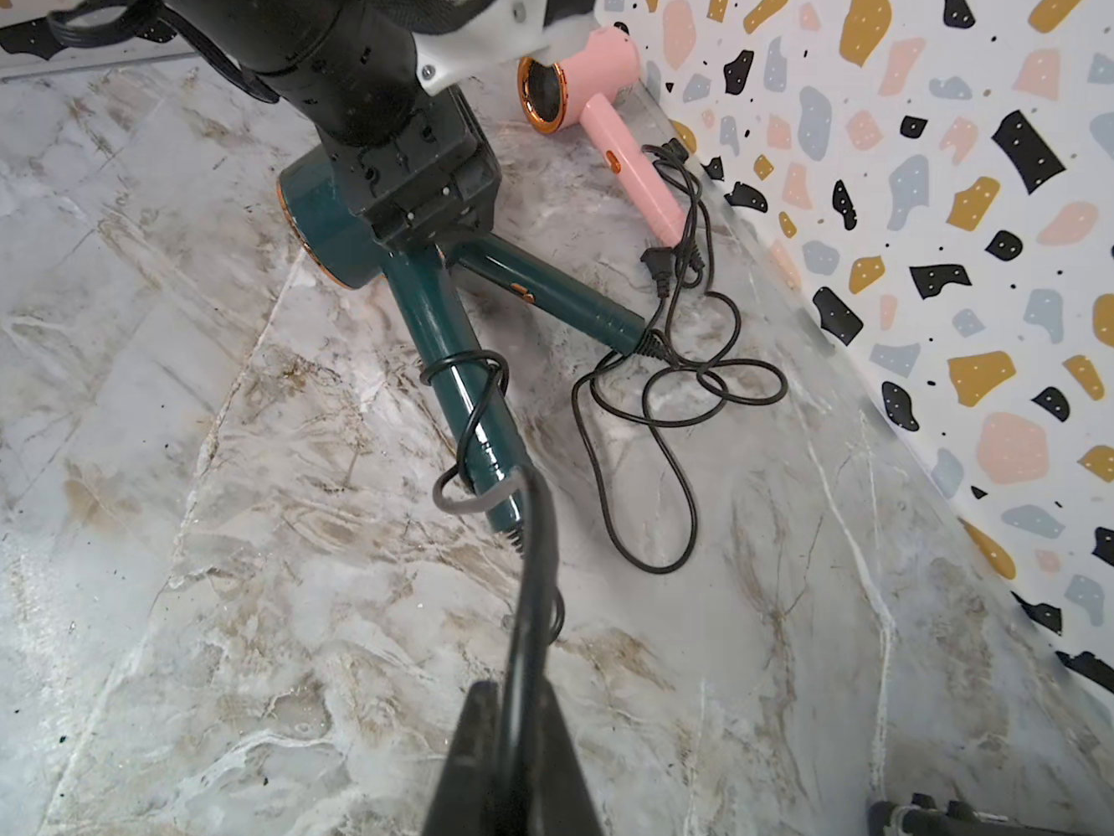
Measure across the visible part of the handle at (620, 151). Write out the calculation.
True size ≈ 15.8 cm
Opposite edges: (586, 102), (680, 238)
Size in the image = √((680 − 586)² + (238 − 102)²) = 165 px
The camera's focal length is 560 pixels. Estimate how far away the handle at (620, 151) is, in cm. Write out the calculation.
Distance from the camera = focal length × true size ÷ size in the image = 560 × 15.8 ÷ 165 = 53.6 cm
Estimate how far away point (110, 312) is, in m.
0.410
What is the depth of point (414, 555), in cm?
38.6
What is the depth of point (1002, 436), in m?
0.480
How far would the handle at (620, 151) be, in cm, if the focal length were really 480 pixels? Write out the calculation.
Distance from the camera = focal length × true size ÷ size in the image = 480 × 15.8 ÷ 165 = 46.0 cm
